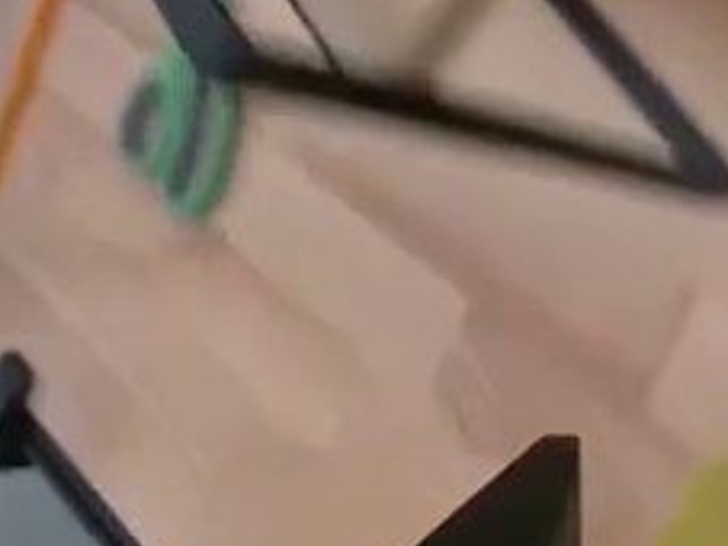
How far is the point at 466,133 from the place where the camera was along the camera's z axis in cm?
21.5

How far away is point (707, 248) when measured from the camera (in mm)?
308

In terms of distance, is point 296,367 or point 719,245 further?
point 296,367

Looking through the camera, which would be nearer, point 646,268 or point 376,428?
point 646,268

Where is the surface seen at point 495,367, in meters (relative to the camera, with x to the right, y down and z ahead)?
(0.047, 0.033, 0.366)

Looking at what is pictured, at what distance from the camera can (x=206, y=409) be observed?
0.483 meters

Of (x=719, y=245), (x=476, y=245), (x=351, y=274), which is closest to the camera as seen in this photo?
(x=719, y=245)

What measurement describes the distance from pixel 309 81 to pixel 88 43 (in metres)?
0.412

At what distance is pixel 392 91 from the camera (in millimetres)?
202

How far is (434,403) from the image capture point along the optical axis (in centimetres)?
38.6

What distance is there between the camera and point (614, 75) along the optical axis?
0.339 meters

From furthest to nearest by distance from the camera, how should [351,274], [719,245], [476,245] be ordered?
[351,274] > [476,245] > [719,245]

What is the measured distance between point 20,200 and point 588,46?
0.367 metres

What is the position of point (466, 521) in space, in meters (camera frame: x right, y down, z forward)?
(0.008, 0.020, 0.083)

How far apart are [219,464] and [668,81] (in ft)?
0.857

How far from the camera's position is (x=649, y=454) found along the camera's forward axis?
318 millimetres

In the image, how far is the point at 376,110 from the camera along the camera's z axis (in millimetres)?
202

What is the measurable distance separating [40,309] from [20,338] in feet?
0.076

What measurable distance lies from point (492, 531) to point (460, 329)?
30.1 centimetres

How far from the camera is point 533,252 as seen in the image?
0.358m

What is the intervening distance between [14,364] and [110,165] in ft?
0.408

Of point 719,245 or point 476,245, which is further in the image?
point 476,245

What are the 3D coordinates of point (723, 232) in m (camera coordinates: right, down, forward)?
(0.109, -0.012, 0.305)
